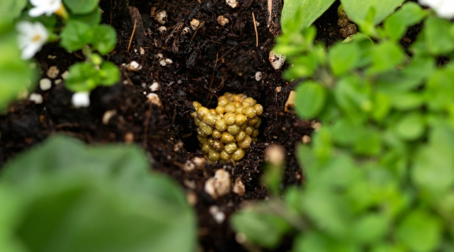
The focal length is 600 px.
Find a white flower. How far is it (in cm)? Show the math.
Position in the image: (31, 38)
Edge pixels: (27, 59), (34, 22)
Apparent size = √((34 − 27)² + (59 − 22)²) = 38 px
Real size ≈ 1.2 cm
Depth = focal length × real size ÷ apparent size = 600 × 1.2 ÷ 38 = 18.9 cm
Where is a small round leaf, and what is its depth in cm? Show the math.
Position in the image: (310, 99)
Edge pixels: (304, 118), (315, 82)
Apparent size = √((315 − 304)² + (118 − 82)²) = 38 px
Real size ≈ 1.1 cm
Depth = focal length × real size ÷ apparent size = 600 × 1.1 ÷ 38 = 17.4 cm
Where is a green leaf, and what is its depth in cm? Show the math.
Position in the image: (260, 225)
Edge pixels: (231, 217), (285, 232)
Apparent size = √((285 − 231)² + (232 − 217)²) = 56 px
Real size ≈ 1.6 cm
Depth = focal length × real size ÷ apparent size = 600 × 1.6 ÷ 56 = 17.1 cm
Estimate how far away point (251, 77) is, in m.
0.246
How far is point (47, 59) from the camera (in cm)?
21.1
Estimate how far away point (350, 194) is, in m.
0.159
